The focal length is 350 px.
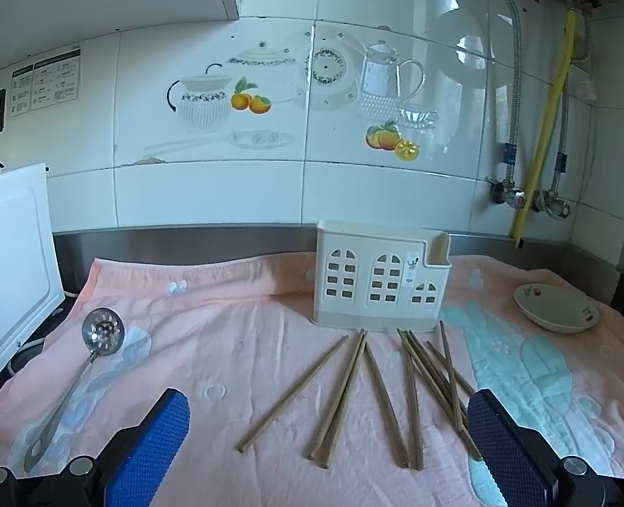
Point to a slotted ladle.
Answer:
(102,333)

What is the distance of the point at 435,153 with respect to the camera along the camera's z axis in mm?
582

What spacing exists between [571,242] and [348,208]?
1.894 ft

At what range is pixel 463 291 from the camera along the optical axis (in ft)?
2.045

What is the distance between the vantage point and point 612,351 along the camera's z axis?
40.8 cm

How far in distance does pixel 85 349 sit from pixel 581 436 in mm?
633

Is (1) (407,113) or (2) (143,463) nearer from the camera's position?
(2) (143,463)

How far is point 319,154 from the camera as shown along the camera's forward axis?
22.03 inches

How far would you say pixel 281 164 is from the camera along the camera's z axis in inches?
21.92

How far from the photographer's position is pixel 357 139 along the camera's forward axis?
1.835ft

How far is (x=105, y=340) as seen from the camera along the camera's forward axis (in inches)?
15.30

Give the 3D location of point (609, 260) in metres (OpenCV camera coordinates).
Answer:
(0.657, -0.009, 0.556)

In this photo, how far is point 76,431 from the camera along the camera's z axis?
25.3 centimetres

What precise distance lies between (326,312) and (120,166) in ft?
1.385

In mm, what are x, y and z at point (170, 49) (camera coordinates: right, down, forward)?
(-233, -342, 462)

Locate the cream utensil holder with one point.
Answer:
[378, 280]

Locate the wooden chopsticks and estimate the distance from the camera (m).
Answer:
(383,399), 0.344 m

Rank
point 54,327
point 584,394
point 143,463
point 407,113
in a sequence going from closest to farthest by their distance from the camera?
1. point 143,463
2. point 584,394
3. point 54,327
4. point 407,113

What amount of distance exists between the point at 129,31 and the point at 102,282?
1.436 feet

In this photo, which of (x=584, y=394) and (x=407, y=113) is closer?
(x=584, y=394)
